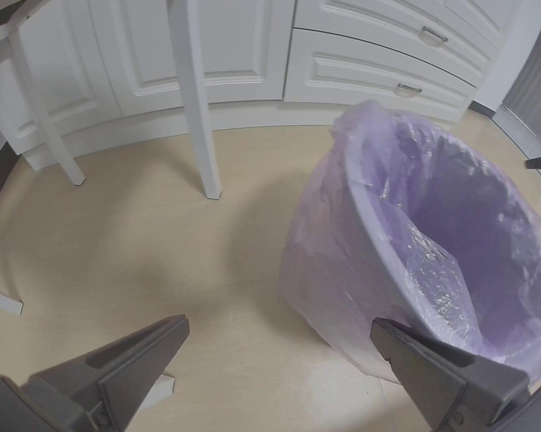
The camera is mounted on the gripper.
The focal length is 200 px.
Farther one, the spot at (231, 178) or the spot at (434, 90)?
Of the two, the spot at (231, 178) and the spot at (434, 90), the farther is the spot at (434, 90).

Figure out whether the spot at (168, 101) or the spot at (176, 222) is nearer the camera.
Comparing how far the spot at (176, 222) and the spot at (168, 101) are from the camera, the nearer is the spot at (176, 222).

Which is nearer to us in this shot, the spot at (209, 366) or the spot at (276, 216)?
The spot at (209, 366) and the spot at (276, 216) differ in depth, and the closer of them is the spot at (209, 366).

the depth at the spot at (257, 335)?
The camera sees the spot at (257, 335) at a depth of 261 mm.

